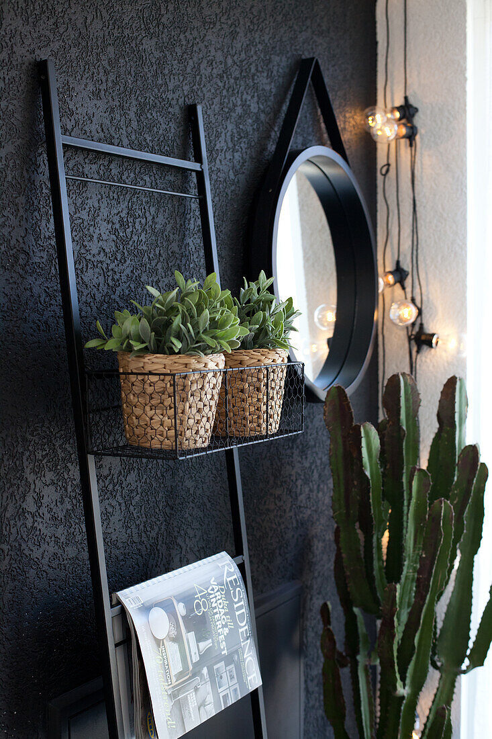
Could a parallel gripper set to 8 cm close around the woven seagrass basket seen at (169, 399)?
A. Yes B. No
B
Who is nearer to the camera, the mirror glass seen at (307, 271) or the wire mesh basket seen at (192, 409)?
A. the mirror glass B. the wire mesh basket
B
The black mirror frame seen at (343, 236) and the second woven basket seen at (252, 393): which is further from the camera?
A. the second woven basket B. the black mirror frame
B
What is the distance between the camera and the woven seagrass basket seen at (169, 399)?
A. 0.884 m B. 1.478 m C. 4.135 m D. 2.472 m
B
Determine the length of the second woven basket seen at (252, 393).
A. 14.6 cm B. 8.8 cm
A
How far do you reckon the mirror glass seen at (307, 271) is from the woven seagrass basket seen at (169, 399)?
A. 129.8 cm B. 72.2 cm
B
